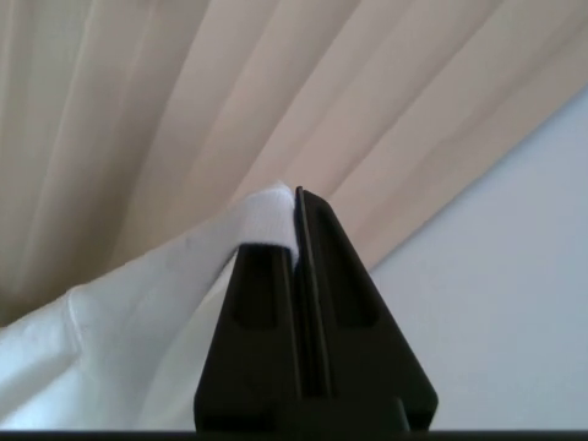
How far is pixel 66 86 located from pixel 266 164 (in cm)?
35.9

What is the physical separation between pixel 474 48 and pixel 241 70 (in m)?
0.33

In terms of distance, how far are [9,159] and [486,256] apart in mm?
915

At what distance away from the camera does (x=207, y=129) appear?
682 mm

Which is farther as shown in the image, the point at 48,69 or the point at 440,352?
the point at 440,352

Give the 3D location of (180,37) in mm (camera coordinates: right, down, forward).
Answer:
(-163, -263, 563)

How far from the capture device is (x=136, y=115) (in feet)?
2.17

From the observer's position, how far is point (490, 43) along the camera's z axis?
58.2 cm

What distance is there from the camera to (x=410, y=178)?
0.77m

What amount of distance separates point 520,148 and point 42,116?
32.29 inches

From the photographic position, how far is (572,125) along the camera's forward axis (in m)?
0.66

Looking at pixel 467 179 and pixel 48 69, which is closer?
pixel 48 69

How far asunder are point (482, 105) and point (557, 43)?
0.391 ft

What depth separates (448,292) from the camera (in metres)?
0.77

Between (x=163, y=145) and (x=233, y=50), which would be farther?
(x=163, y=145)

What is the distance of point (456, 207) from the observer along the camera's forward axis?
2.579 ft

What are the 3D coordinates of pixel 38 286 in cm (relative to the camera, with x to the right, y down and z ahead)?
(-69.1, 17.8, 102.7)

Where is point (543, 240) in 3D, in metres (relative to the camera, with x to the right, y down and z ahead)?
(0.382, 0.031, 0.648)

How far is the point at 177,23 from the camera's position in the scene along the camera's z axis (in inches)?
21.68

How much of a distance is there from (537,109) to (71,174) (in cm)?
83.0

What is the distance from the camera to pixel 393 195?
0.80 m
